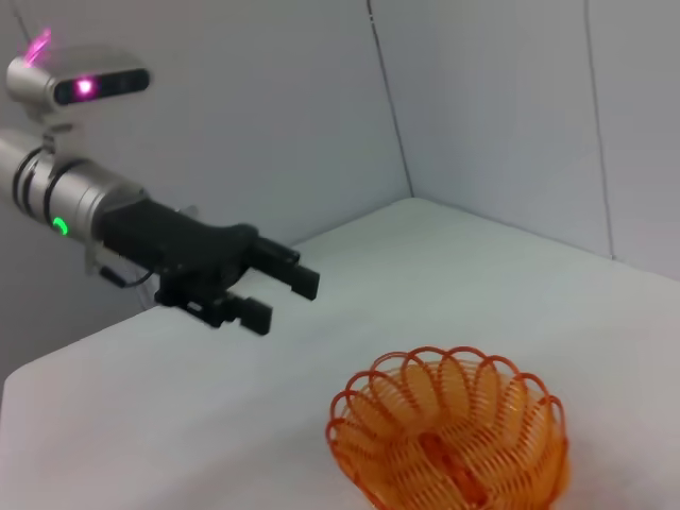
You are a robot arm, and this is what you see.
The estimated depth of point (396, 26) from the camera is 0.815 meters.
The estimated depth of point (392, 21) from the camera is 0.822 meters.
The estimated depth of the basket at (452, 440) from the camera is 0.444 meters.
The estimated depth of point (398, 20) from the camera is 0.808 meters.
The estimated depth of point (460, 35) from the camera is 0.705 meters.
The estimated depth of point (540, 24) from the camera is 0.588 meters.
